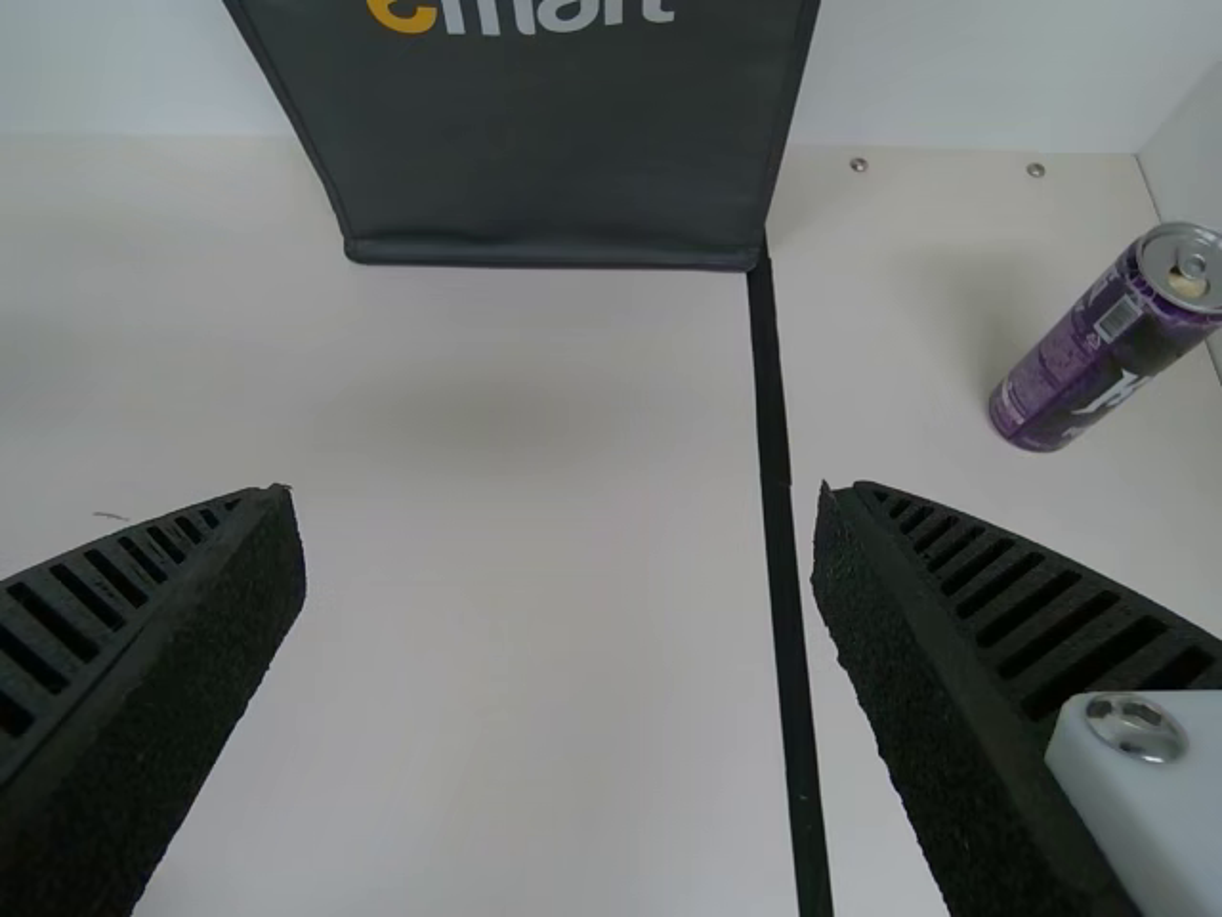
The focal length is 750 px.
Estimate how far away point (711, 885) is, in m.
0.38
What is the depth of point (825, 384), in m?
0.50
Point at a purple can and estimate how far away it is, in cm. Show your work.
Pixel: (1098, 352)
Opposite edges: (1081, 294), (1146, 381)
Apparent span = sqrt((1146 - 1081)**2 + (381 - 294)**2) = 109 px
True span ~ 5.7 cm
Depth = focal length * true span / apparent span = 750 * 5.7 / 109 = 39.2 cm
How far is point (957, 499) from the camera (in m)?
0.47
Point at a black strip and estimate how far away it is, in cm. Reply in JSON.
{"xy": [781, 480], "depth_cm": 47.2}
